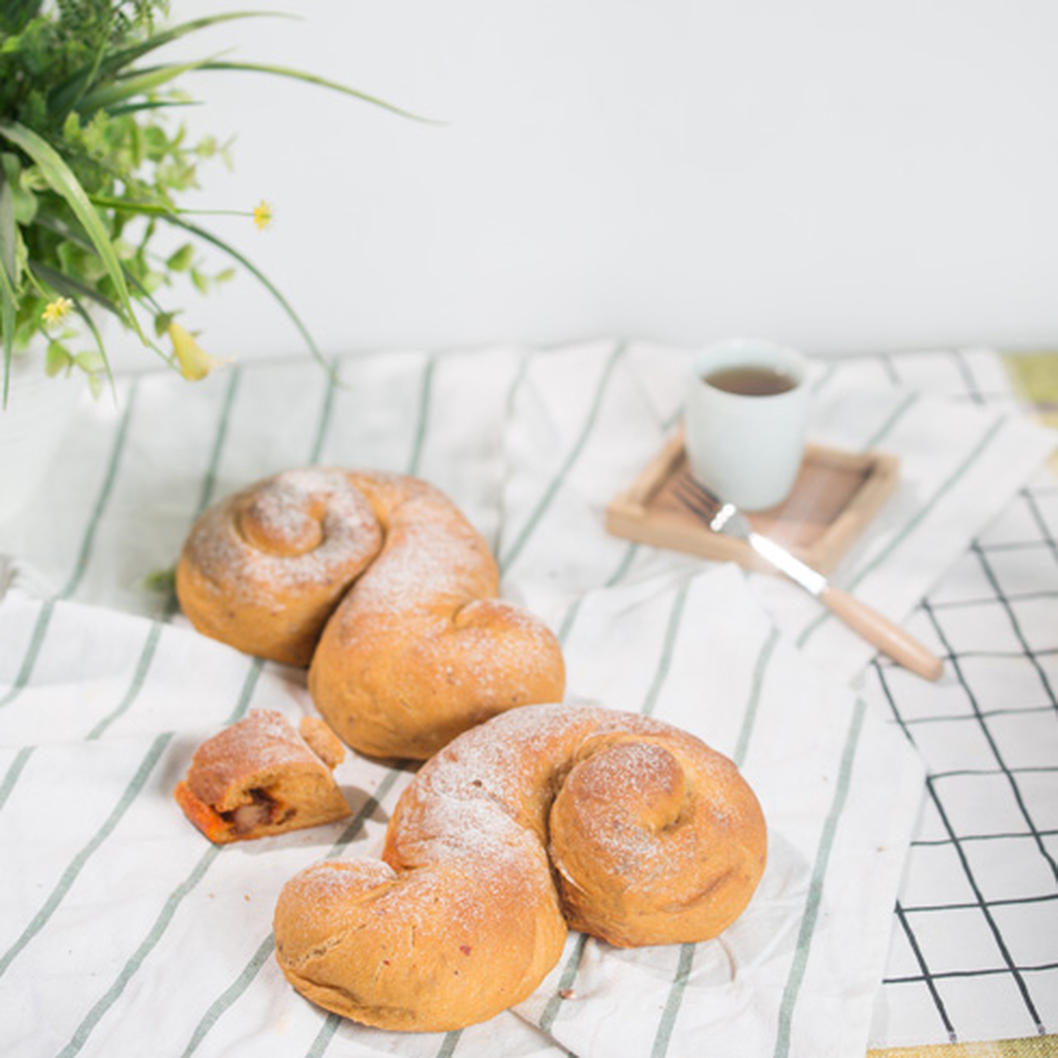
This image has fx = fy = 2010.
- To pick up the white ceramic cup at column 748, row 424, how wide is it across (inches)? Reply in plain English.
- The span of the white ceramic cup at column 748, row 424 from edge to edge is 2.3 in.
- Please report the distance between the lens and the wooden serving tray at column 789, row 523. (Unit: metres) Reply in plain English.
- The estimated depth of the wooden serving tray at column 789, row 523 from the camera is 0.988 m.
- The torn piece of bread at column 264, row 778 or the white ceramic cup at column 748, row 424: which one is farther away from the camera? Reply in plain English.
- Given the torn piece of bread at column 264, row 778 and the white ceramic cup at column 748, row 424, the farther one from the lens is the white ceramic cup.
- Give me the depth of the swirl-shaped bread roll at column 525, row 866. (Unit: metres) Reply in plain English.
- From the viewpoint of this photo, the swirl-shaped bread roll at column 525, row 866 is 0.763 m away.
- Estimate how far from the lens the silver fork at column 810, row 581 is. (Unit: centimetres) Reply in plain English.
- The silver fork at column 810, row 581 has a depth from the camera of 93.6 cm.
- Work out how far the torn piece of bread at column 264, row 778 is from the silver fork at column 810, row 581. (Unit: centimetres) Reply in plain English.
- The distance of the torn piece of bread at column 264, row 778 from the silver fork at column 810, row 581 is about 27.9 cm.
